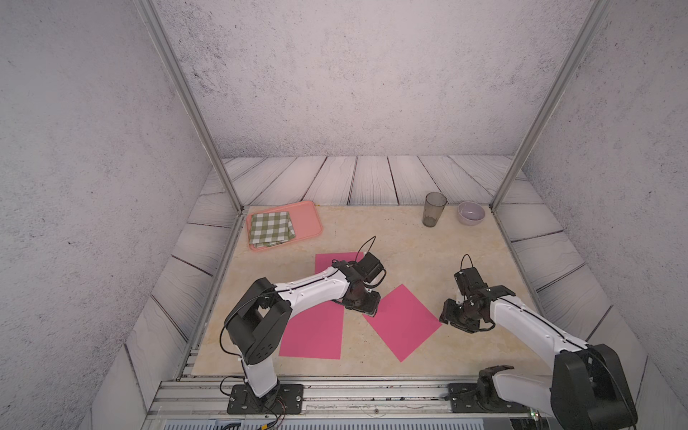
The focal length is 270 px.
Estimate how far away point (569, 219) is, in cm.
85.2
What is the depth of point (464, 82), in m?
0.88
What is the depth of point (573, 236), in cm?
84.0
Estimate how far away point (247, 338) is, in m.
0.47
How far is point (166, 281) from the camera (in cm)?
79.5
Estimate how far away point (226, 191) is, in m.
1.17
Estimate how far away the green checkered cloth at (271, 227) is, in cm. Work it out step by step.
Actual size ≈ 17.3 cm
Edge pixels: (251, 231), (291, 223)
Apparent size = √((291 − 251)² + (231 − 223)²) = 41 px
Depth = focal length × actual size ÷ apparent size = 270 × 17.3 ÷ 41 = 113.9 cm
